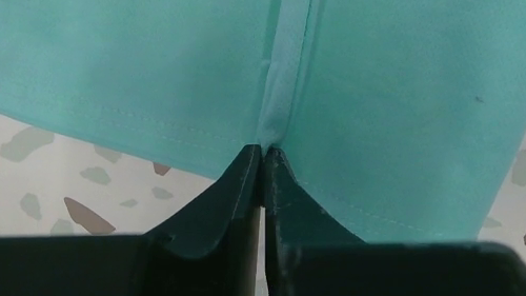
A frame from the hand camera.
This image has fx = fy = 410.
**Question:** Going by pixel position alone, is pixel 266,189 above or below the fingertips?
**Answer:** below

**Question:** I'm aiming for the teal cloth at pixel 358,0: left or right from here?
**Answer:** right

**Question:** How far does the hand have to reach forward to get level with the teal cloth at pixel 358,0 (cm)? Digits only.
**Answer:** 4.5

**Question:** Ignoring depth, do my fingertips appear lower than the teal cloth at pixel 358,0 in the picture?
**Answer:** yes

